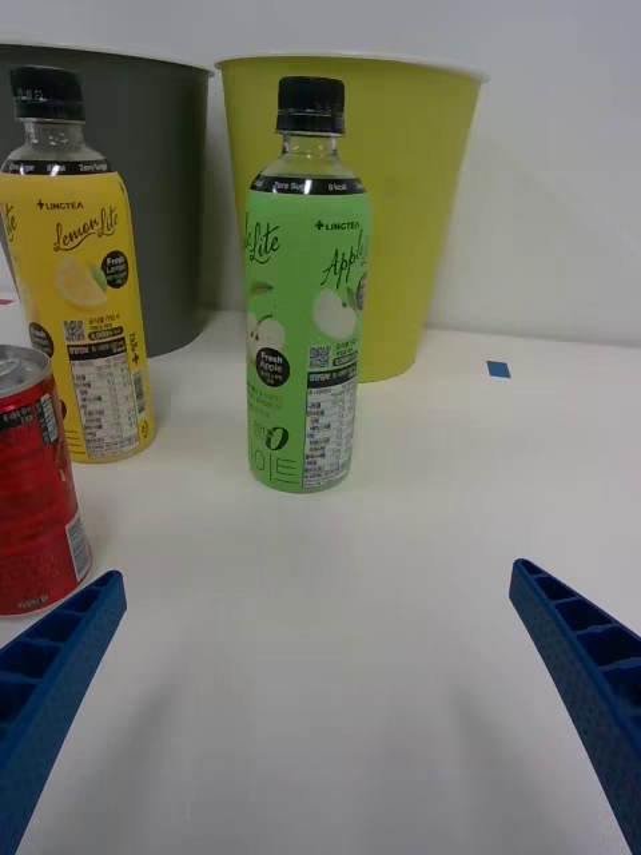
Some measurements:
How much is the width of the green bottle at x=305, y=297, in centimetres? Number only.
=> 6.0
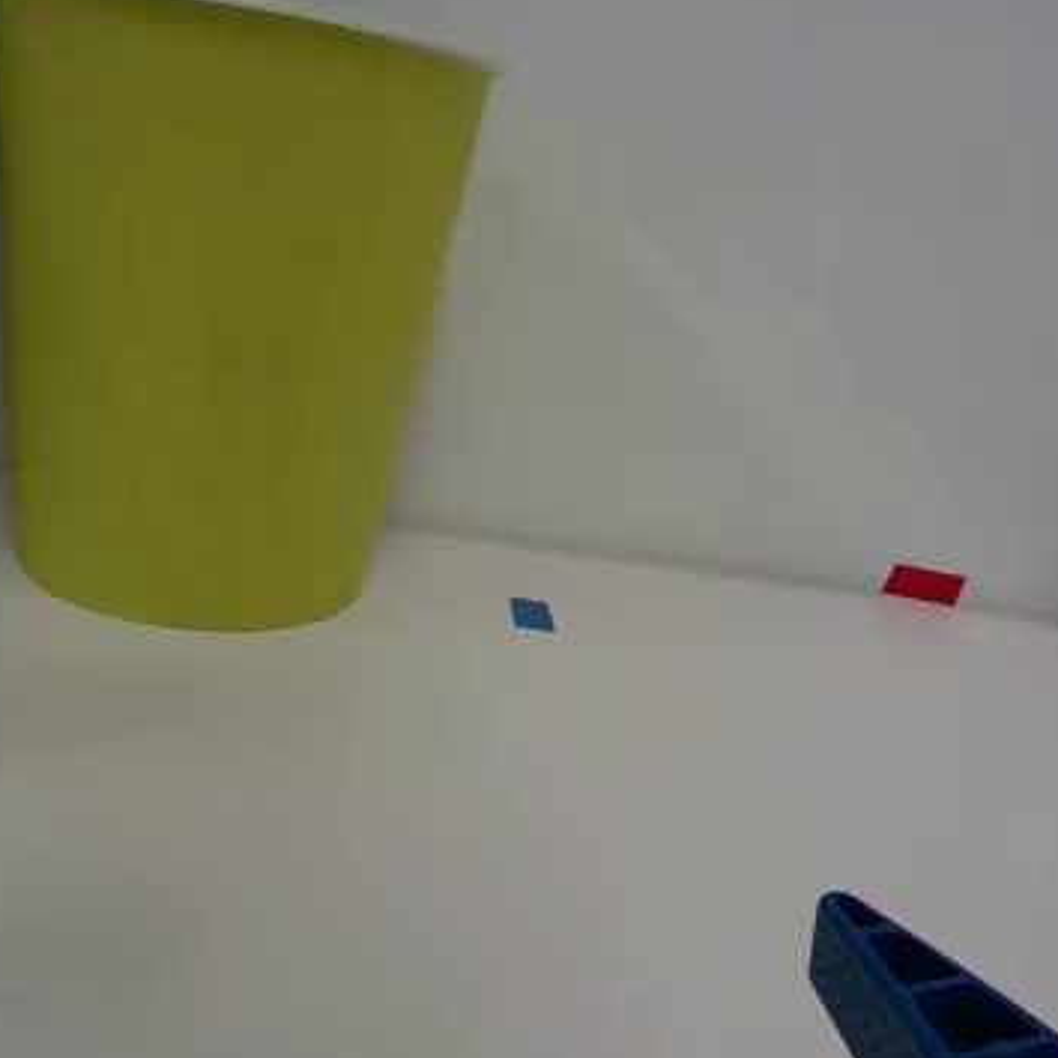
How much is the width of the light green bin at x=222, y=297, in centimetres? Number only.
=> 17.0
